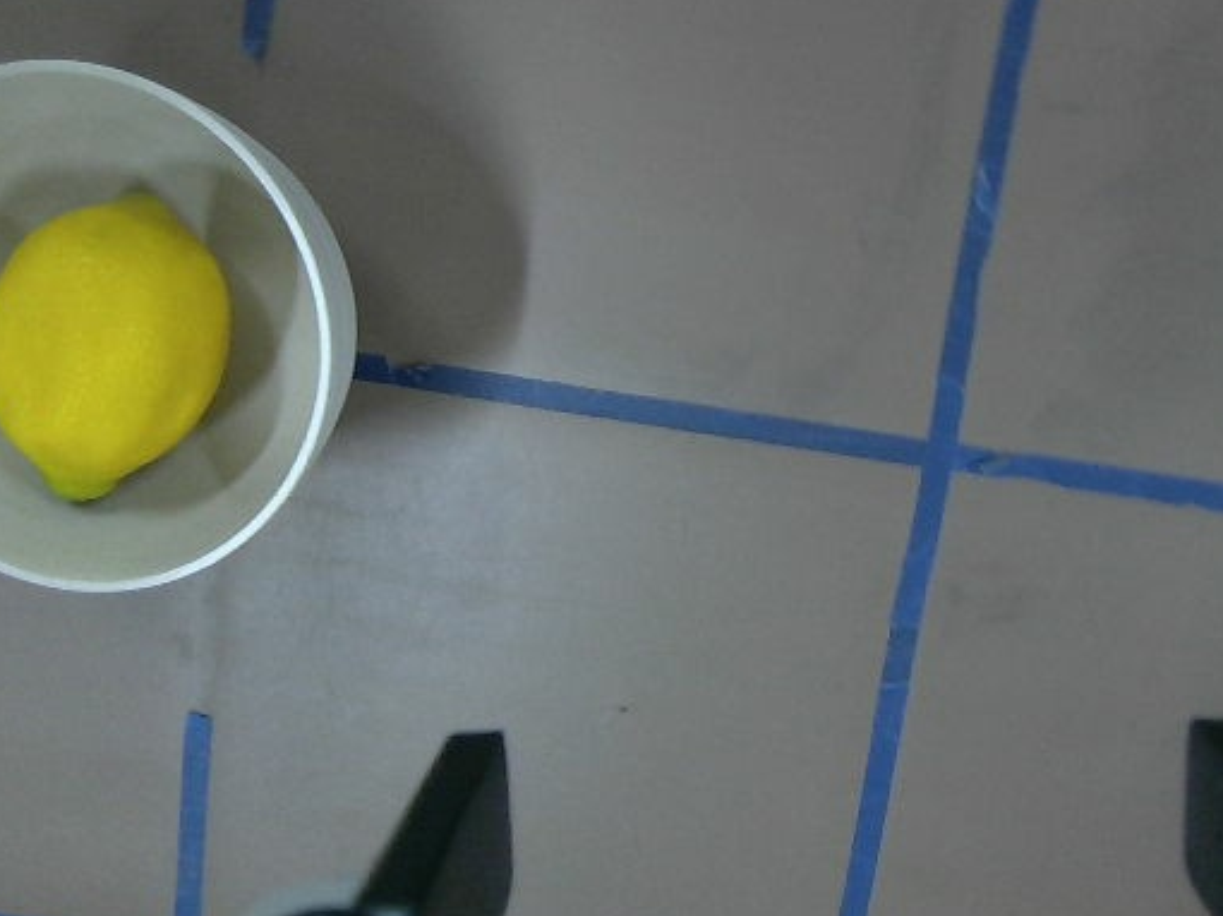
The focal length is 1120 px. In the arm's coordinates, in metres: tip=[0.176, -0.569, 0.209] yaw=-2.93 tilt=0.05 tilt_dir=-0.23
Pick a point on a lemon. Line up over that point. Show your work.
Lemon: pixel (111, 303)
Spot straight below the gripper: (826, 461)
Offset right in the image ≈ -0.212 m
Offset up in the image ≈ 0.060 m
Image right, in the arm's axes = (cos(yaw), sin(yaw)) = (cos(-2.93), sin(-2.93)) = (-0.978, -0.210)
Image up, in the arm's axes = (-sin(yaw), cos(yaw)) = (0.210, -0.978)
Move = offset right × image right + offset up × image up = -0.212 × (-0.978, -0.210) + 0.060 × (0.210, -0.978) = (0.220, -0.014) m
New position = tip + move = (0.176, -0.569) + (0.220, -0.014) = (0.396, -0.583) m
Distance to move = √(0.220² + (-0.014)²) = 0.220 m
Lined up already (within 0.02 m)? 0.220 ≥ 0.02, so no
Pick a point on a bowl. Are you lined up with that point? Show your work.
Bowl: pixel (77, 133)
Spot straight below the gripper: (826, 461)
Offset right in the image ≈ -0.227 m
Offset up in the image ≈ 0.112 m
Image right, in the arm's axes = (cos(yaw), sin(yaw)) = (cos(-2.93), sin(-2.93)) = (-0.978, -0.210)
Image up, in the arm's axes = (-sin(yaw), cos(yaw)) = (0.210, -0.978)
Move = offset right × image right + offset up × image up = -0.227 × (-0.978, -0.210) + 0.112 × (0.210, -0.978) = (0.246, -0.062) m
New position = tip + move = (0.176, -0.569) + (0.246, -0.062) = (0.422, -0.631) m
Distance to move = √(0.246² + (-0.062)²) = 0.254 m
Lined up (within 0.02 m)? 0.254 ≥ 0.02, so no
